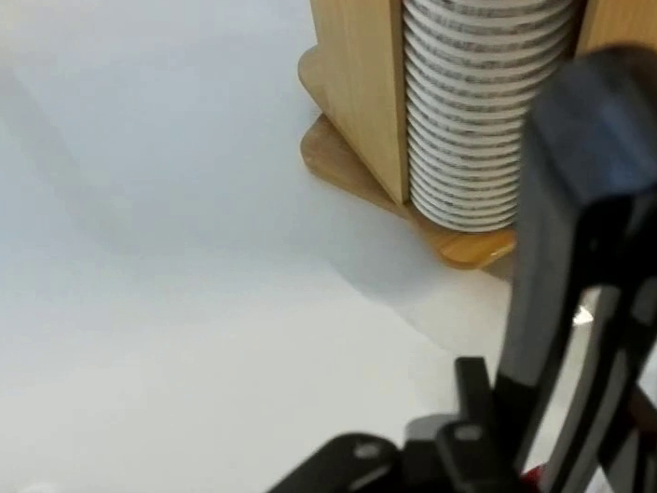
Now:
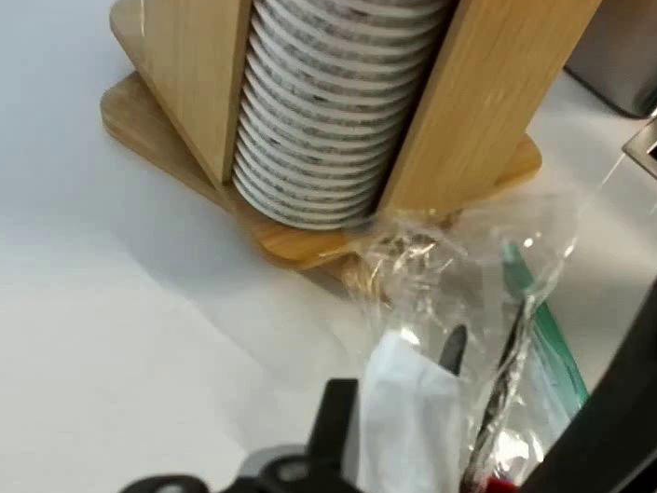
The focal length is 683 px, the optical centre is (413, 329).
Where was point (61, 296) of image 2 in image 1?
[291, 318]
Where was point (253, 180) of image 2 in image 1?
[426, 193]
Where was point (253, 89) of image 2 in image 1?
[414, 129]
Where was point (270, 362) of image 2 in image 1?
[460, 352]
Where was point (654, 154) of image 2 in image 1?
out of view
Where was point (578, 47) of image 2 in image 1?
out of view
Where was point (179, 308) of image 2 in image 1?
[381, 315]
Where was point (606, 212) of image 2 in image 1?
out of view
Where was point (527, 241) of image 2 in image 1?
out of view
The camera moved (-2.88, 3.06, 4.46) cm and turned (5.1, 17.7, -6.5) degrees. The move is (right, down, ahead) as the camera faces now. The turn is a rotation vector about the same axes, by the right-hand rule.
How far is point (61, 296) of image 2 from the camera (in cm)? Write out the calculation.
Match in image 1: (291, 318)
Lens distortion: small
Corrected for the turn = (291, 318) rotated by (-5.1, -17.7, 6.5) degrees = (51, 353)
Parallax in y = 353 - 296 = 57 px
Pixels from centre = 353 - 329 = 24 px
Depth = (focal length * move down - pixels from centre * move ahead) / parallax = (683 * 3.06 - 24 * 4.46) / 57 = (2089.98 - 107.04) / 57 = 1982.94 / 57 = 34.8 cm
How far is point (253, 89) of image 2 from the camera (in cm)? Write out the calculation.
Match in image 1: (414, 129)
Lens distortion: small
Corrected for the turn = (414, 129) rotated by (-5.1, -17.7, 6.5) degrees = (219, 176)
Parallax in y = 176 - 89 = 87 px
Pixels from centre = 176 - 329 = -153 px
Depth = (focal length * move down - pixels from centre * move ahead) / parallax = (683 * 3.06 - (-153) * 4.46) / 87 = (2089.98 - (-682.38)) / 87 = 2772.36 / 87 = 31.9 cm
